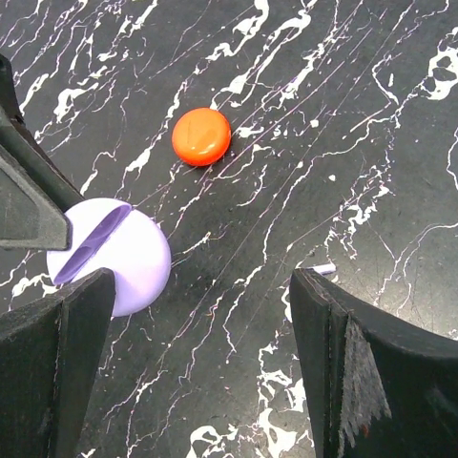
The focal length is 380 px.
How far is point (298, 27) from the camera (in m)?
0.32
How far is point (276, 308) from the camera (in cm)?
26.9
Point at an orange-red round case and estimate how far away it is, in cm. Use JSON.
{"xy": [200, 136], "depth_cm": 30.1}
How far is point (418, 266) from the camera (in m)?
0.25
